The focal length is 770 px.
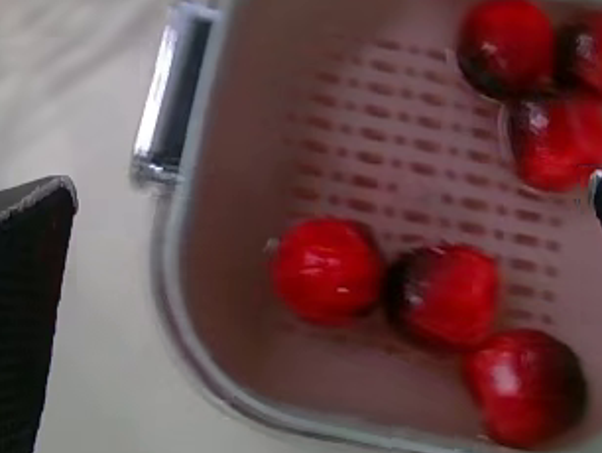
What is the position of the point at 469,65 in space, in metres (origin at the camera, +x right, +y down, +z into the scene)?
(0.053, -0.050, 0.239)

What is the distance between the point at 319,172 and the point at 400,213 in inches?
1.09

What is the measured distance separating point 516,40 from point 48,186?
17.7 centimetres

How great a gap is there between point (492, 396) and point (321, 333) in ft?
0.167

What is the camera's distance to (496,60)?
9.17 inches

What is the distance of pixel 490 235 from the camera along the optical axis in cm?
24.0

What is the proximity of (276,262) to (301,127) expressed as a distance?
0.043 metres

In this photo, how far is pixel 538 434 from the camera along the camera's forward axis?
0.222 m

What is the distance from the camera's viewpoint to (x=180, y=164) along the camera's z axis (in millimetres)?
174

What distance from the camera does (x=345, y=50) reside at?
0.794 ft

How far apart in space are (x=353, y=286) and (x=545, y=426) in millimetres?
65

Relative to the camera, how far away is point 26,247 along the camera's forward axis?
8.0 centimetres

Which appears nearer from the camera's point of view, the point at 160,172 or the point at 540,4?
the point at 160,172

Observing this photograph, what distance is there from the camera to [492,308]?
23.3 cm

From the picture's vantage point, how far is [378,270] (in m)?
0.232

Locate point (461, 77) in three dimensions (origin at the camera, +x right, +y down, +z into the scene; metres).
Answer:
(0.051, -0.048, 0.245)

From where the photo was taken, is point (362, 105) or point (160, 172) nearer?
point (160, 172)

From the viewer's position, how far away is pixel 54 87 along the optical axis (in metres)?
0.259

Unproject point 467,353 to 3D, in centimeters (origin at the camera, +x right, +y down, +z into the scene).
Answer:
(4.8, 3.7, 23.2)

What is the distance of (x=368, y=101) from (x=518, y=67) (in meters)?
0.047
